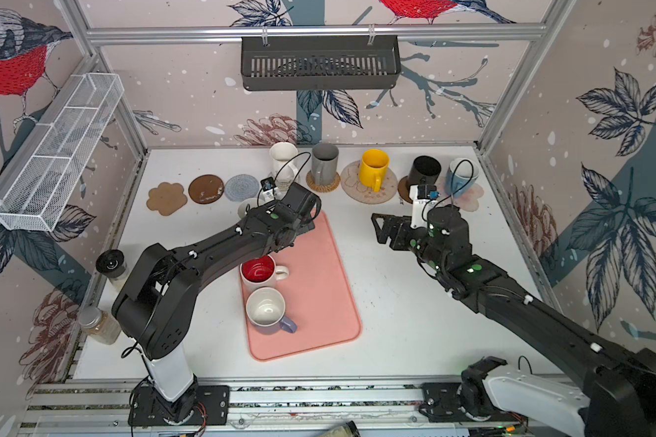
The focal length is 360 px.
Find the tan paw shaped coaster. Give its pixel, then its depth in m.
(166, 198), 1.103 m
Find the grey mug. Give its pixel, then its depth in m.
(325, 155), 1.077 m
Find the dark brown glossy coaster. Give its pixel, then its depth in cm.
(208, 189), 111.2 cm
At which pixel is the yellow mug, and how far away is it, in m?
(373, 169), 1.058 m
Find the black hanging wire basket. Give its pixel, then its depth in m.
(288, 63), 1.081 m
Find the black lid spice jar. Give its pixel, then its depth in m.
(110, 263), 0.837 m
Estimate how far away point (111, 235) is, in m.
1.077
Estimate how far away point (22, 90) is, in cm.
76.3
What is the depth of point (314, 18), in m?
0.962
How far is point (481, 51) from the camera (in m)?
1.010
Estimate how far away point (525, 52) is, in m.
1.001
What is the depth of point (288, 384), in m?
0.779
